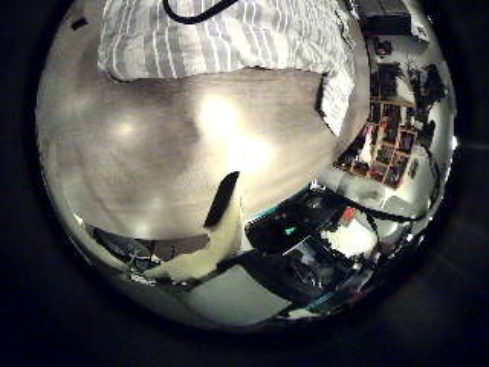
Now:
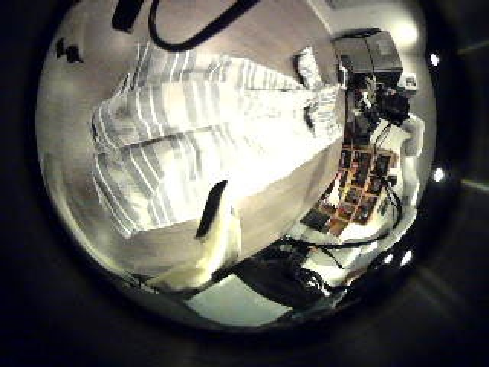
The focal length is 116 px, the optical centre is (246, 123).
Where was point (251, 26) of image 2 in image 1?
out of view
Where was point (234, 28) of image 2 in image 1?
out of view
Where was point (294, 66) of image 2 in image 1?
out of view
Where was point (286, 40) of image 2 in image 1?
out of view
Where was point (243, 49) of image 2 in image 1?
out of view
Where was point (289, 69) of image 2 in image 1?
out of view
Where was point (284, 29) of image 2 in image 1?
out of view
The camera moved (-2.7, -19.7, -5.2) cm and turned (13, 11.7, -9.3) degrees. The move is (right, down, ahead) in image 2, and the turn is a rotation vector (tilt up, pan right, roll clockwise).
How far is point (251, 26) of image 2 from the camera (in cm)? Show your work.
Match in image 1: out of view, so can't triangulate
Estimated depth ≈ 19.8 cm
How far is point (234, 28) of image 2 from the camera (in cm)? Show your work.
Match in image 1: out of view, so can't triangulate
Estimated depth ≈ 17.7 cm
